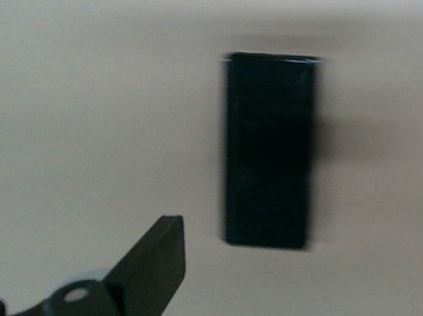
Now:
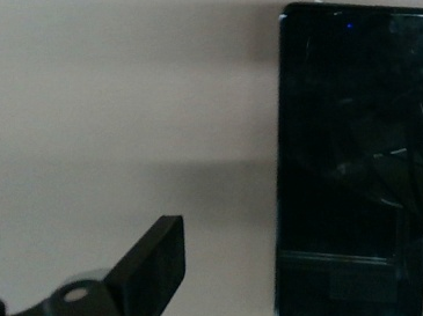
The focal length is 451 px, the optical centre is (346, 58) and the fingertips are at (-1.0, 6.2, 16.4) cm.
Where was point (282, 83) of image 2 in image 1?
[229, 106]
